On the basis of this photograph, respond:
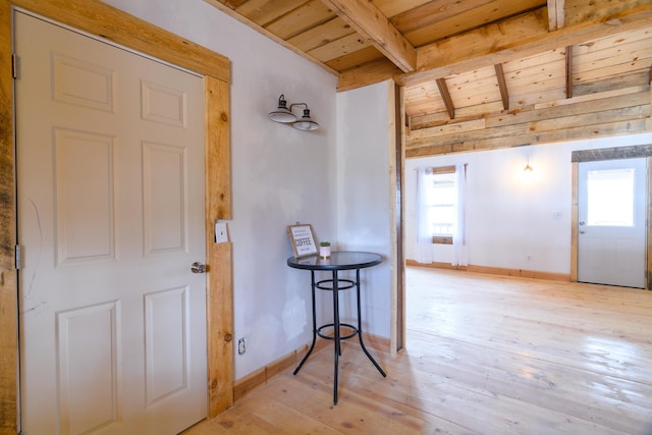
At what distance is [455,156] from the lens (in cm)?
611

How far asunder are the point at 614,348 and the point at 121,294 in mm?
3759

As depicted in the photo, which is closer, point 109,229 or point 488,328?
point 109,229

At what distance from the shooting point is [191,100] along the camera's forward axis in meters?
1.74

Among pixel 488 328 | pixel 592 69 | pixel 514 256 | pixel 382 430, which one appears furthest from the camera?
pixel 514 256

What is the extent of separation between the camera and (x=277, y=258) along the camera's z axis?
7.62 feet

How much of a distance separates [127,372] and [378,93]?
2582 millimetres

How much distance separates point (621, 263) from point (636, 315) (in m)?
1.64

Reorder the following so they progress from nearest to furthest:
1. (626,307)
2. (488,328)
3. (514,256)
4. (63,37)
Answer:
(63,37), (488,328), (626,307), (514,256)

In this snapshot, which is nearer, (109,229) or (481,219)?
(109,229)

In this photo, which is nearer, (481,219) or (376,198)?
(376,198)

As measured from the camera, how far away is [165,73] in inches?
64.4

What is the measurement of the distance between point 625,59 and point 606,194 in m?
1.91

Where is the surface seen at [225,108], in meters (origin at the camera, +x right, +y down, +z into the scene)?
(-0.62, -0.67, 1.91)

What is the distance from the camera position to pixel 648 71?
4.34 m

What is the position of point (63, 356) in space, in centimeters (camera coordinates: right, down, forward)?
(-111, 59, 131)

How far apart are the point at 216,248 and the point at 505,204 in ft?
17.9

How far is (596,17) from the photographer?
186cm

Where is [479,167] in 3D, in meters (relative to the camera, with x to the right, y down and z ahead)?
(2.90, -0.94, 5.86)

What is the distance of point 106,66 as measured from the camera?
1425mm

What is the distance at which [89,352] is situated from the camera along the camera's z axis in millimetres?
1384

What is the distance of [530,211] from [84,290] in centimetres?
616

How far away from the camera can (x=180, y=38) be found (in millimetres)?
1698
